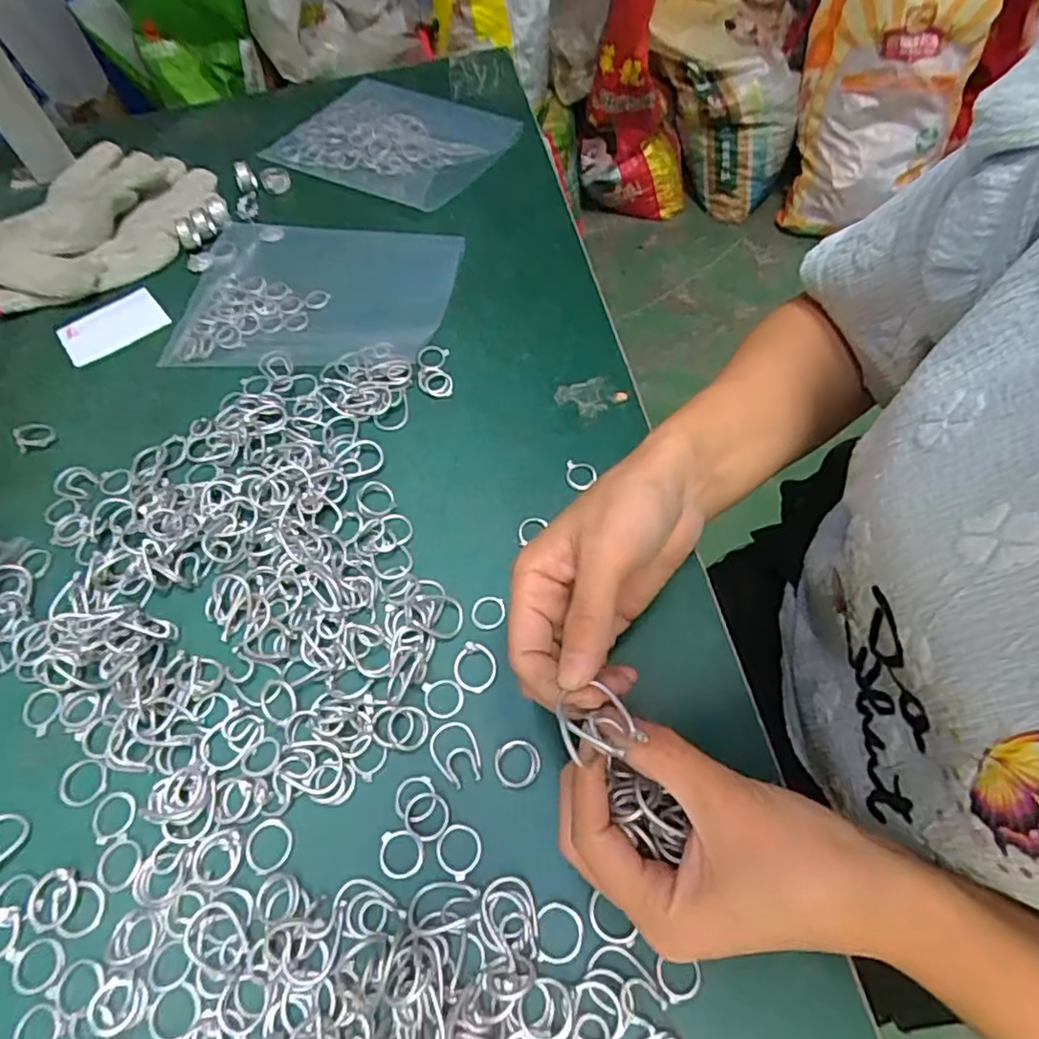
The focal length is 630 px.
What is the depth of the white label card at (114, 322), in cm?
49.0
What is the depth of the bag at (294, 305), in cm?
48.0
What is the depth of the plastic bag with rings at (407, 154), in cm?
57.2
